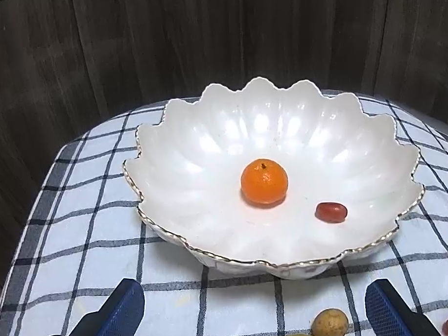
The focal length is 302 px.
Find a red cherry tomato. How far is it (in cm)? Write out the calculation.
Location: (330, 212)
Edges: (315, 211), (347, 214)
Size in the image = sqrt((347 - 315)^2 + (214 - 211)^2) = 32 px
Physical size ≈ 3.1 cm
Distance = focal length * physical size / size in the image = 302 * 3.1 / 32 = 29.3 cm
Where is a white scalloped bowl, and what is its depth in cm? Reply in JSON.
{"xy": [209, 141], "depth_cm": 35.7}
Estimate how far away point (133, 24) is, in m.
0.488
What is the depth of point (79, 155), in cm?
36.9
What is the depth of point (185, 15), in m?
0.569
